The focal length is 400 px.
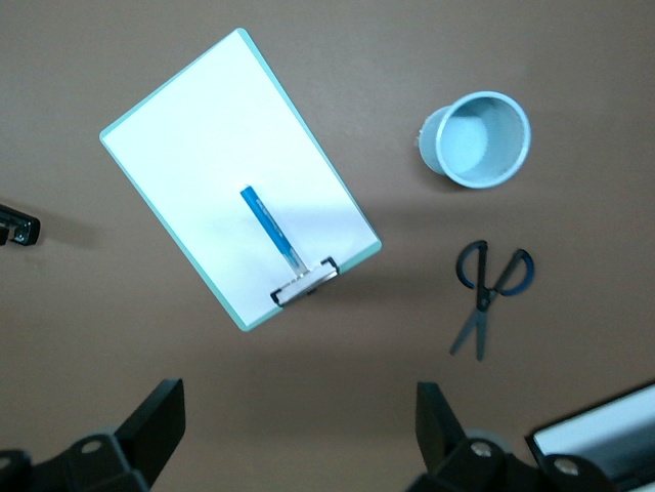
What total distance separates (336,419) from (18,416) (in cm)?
46.9

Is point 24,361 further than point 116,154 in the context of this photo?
Yes

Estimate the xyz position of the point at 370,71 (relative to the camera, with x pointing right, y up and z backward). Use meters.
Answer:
(0.048, 0.205, -0.458)

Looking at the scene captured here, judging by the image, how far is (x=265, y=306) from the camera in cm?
52.6

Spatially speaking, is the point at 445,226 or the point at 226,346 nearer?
the point at 445,226

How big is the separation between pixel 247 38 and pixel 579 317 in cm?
54.2

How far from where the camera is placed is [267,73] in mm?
461

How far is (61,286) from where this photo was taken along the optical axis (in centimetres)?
53.2

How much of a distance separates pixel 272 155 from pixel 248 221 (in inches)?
3.49

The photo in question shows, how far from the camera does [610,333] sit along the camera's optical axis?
51.9 cm

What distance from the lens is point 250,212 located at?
1.634 ft

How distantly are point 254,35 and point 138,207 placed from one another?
25.4 centimetres

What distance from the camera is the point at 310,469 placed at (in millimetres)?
584

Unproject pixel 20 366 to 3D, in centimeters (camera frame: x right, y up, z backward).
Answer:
(-44.2, -17.0, -56.2)

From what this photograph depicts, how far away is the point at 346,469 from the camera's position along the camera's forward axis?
0.582 metres

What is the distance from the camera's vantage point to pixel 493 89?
457 mm

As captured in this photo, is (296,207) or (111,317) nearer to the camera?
(296,207)

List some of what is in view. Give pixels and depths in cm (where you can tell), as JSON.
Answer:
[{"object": "white clipboard", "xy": [230, 169], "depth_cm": 48.7}, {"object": "light-blue mesh cup", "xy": [477, 138]}, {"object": "blue marker", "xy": [271, 231], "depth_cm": 49.0}]
